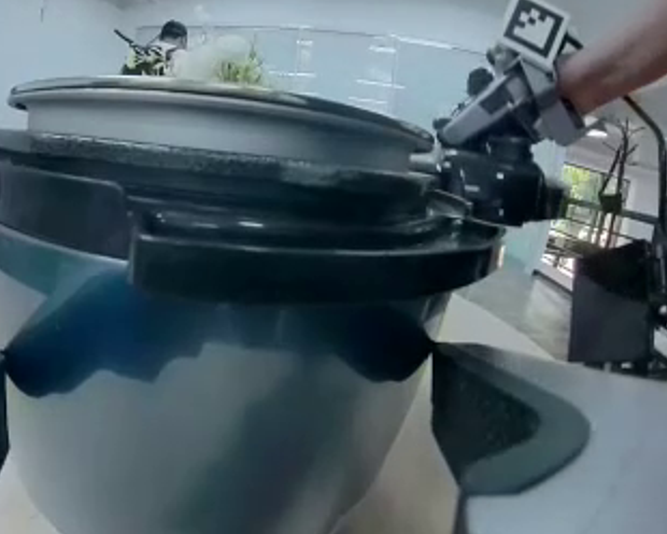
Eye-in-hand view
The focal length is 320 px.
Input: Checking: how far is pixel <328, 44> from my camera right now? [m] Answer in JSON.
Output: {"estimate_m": 3.23}
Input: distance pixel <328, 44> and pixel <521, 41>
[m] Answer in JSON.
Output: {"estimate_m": 3.77}
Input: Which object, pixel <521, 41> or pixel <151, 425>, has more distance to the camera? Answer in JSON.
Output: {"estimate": "pixel <521, 41>"}
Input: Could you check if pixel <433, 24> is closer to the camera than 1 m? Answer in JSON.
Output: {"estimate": false}
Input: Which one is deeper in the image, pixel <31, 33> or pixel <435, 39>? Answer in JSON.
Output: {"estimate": "pixel <435, 39>"}
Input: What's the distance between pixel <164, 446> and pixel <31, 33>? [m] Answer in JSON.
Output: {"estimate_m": 3.85}
